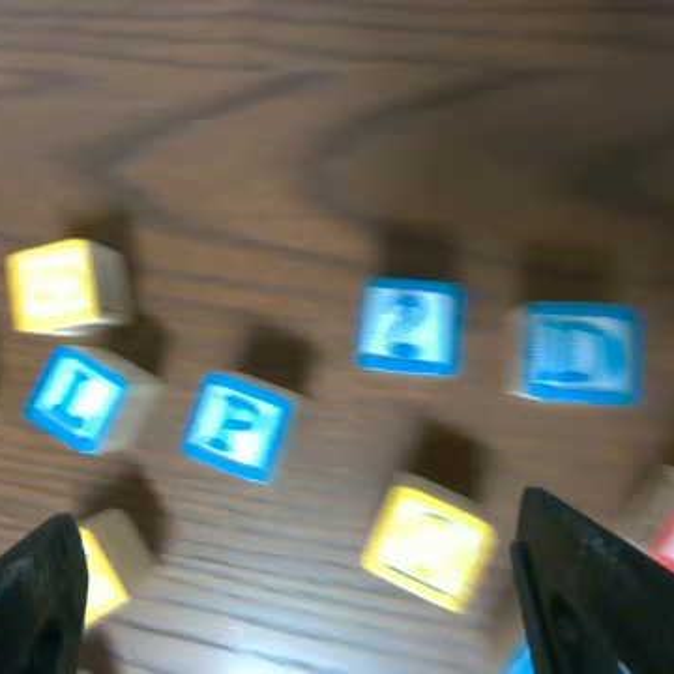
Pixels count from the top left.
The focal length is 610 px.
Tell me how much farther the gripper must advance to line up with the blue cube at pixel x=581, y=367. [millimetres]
The axial distance from the jaws to the blue cube at pixel x=581, y=367 is 92mm.

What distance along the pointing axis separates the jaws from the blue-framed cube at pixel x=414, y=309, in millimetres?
To be level with the blue-framed cube at pixel x=414, y=309, the gripper must still advance 109mm.

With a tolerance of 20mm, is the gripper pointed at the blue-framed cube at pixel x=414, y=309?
No

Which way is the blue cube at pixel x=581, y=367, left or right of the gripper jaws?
To reach the blue cube at pixel x=581, y=367, the hand has to go right.

